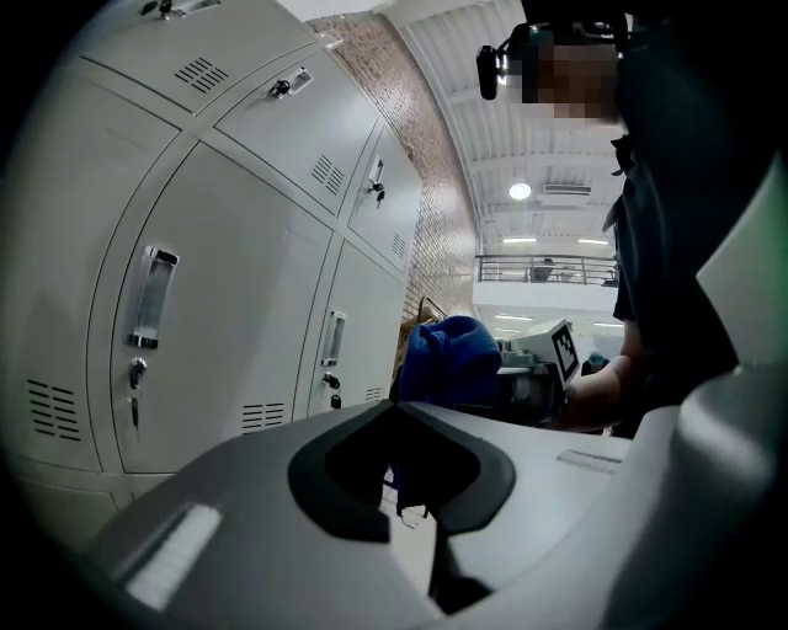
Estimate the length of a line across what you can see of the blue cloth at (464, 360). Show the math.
Physical size ≈ 6.2 cm
Edge pixels: (405, 360), (500, 360)
Size in the image = 500 - 405 = 95 px
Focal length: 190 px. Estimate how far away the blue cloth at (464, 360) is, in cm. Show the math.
Distance = focal length · physical size / size in the image = 190 · 6.2 / 95 = 12.4 cm
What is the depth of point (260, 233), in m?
0.216
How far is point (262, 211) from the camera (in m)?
0.213
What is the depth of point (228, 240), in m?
0.180
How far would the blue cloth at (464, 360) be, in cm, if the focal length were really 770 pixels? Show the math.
Distance = focal length · physical size / size in the image = 770 · 6.2 / 95 = 50.3 cm
